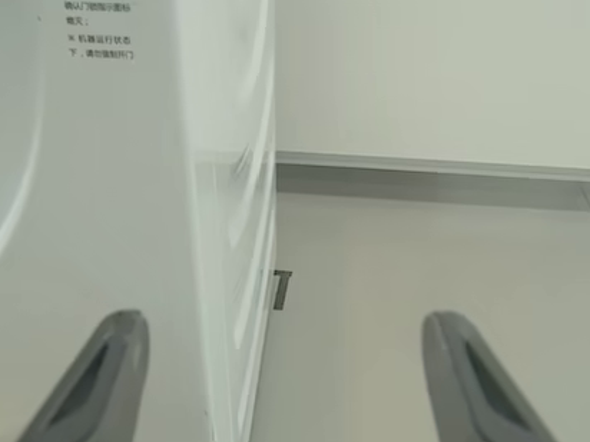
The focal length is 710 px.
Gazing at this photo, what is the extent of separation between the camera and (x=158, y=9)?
0.925 ft

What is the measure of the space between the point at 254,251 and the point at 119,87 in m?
0.314

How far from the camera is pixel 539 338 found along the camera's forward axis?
0.783 meters

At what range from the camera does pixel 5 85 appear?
31.7cm

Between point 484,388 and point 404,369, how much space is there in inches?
25.91

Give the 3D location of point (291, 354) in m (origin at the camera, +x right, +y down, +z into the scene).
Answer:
(-0.005, 0.142, 0.743)

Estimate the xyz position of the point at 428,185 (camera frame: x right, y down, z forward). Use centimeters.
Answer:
(19.8, -5.2, 107.4)

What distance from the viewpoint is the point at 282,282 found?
2.792 feet

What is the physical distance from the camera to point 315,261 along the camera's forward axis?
89.3 cm

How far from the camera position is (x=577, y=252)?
935 millimetres

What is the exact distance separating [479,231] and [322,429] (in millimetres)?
425

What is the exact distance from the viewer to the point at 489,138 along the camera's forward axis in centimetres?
95.2

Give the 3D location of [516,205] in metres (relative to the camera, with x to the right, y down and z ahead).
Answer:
(0.315, -0.021, 1.036)

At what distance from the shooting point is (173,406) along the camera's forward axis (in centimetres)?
40.4

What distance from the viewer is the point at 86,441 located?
7.4cm

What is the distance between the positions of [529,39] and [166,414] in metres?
0.672
